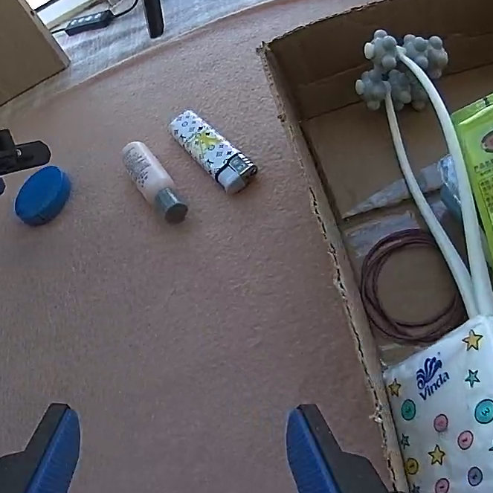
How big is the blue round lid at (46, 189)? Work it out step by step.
True size ≈ 5.0 cm
Edges: (24, 222), (60, 169)
Size in pixels = √((60 − 24)² + (222 − 169)²) = 64 px
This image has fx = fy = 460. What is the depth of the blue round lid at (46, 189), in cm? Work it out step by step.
Distance = focal length × true size ÷ size in pixels = 460 × 5.0 ÷ 64 = 35.9 cm
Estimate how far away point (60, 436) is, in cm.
10.2
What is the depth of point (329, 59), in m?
0.225
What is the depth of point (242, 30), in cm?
33.5
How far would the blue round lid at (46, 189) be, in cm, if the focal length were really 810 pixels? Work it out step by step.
Distance = focal length × true size ÷ size in pixels = 810 × 5.0 ÷ 64 = 63.3 cm
